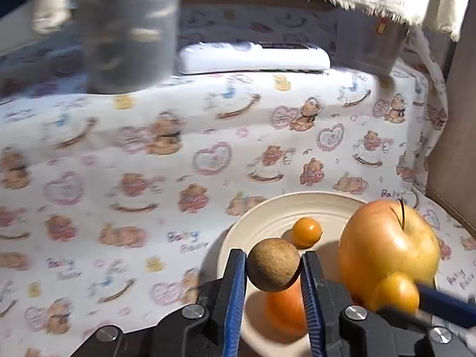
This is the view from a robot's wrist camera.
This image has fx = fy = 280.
How wide should I open the fingers to get around the brown round fruit seen at (272, 263)? Answer: 2.2 cm, roughly.
So which is further, the brown round fruit seen at (272, 263) or the orange seen at (306, 230)? Answer: The orange lies farther out.
Where along the depth axis is the bear-print cloth, counting from the camera? Answer: Somewhere near 19.7 cm.
